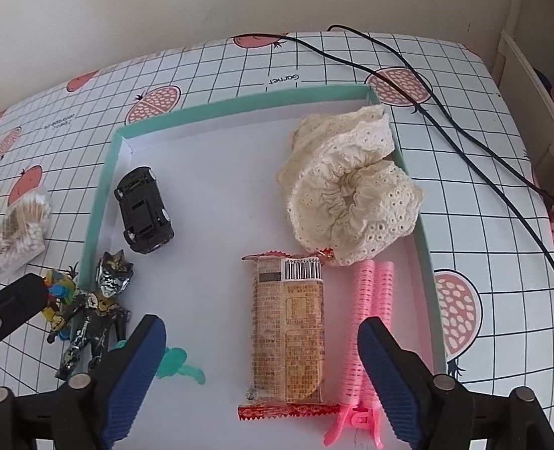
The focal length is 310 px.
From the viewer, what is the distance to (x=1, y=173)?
324 millimetres

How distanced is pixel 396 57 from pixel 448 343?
0.284 meters

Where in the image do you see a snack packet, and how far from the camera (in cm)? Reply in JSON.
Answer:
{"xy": [289, 334], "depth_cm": 15.6}

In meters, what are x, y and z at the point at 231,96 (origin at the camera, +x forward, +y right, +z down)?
(0.286, -0.044, -0.128)

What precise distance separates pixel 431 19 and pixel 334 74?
0.222 metres

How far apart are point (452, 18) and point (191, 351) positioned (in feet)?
1.657

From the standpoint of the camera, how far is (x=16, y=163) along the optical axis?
1.061 feet

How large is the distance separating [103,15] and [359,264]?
1.691 feet

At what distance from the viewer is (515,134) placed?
0.221 meters

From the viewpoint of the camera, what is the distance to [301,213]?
0.190 metres

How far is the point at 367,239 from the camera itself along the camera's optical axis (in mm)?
162

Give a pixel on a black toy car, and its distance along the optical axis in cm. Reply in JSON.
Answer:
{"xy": [143, 211], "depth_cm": 20.3}

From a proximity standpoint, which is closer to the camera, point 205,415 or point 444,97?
point 205,415

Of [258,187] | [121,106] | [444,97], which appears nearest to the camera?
[258,187]

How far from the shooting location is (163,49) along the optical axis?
425 millimetres

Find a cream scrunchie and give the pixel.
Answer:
[349,198]

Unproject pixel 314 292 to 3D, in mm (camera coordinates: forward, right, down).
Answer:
(164, 20, 36)

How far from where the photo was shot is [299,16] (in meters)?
0.367

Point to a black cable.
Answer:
(473,167)

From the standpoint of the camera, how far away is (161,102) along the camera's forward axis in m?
0.304

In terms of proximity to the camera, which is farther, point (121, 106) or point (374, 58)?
point (121, 106)
